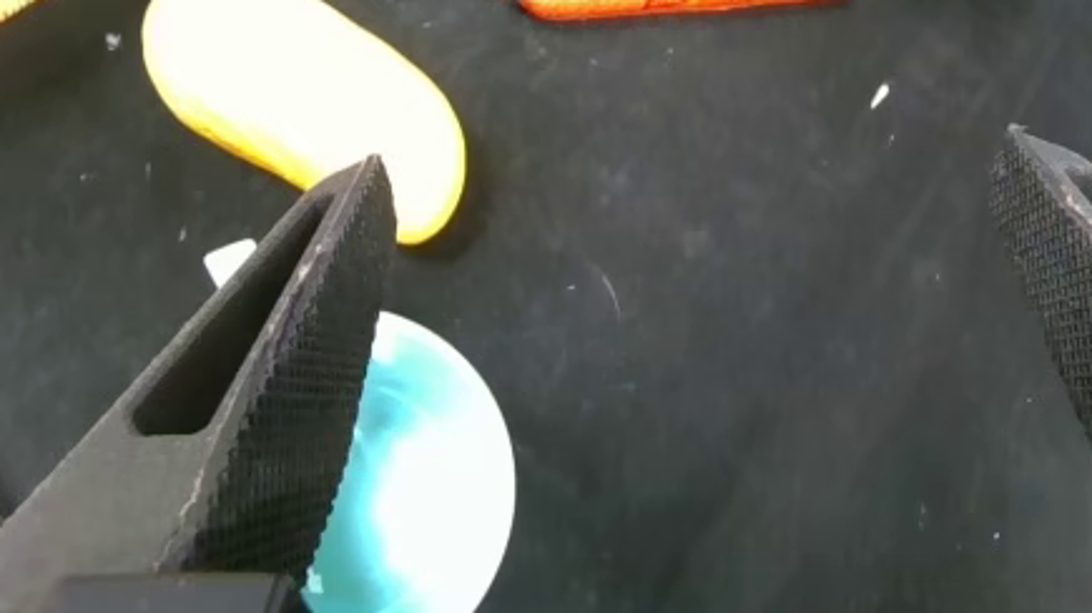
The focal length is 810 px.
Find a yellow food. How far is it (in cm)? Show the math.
Position in the image: (282, 84)
Edge pixels: (149, 7), (463, 176)
Size in pixels = √((463 − 149)² + (176 − 7)²) = 357 px
True size ≈ 11.1 cm
Distance from the camera = focal length × true size / size in pixels = 810 × 11.1 / 357 = 25.2 cm
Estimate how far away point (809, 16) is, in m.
0.384
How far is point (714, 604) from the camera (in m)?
0.271
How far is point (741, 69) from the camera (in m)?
0.360
